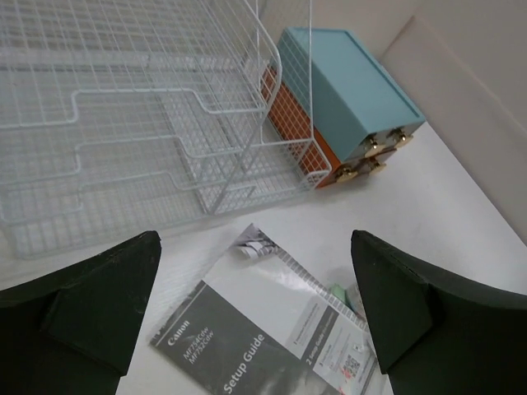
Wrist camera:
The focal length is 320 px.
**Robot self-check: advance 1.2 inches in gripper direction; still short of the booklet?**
Yes

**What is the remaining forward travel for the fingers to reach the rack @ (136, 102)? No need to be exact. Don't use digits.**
Fourteen inches

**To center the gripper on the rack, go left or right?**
Left

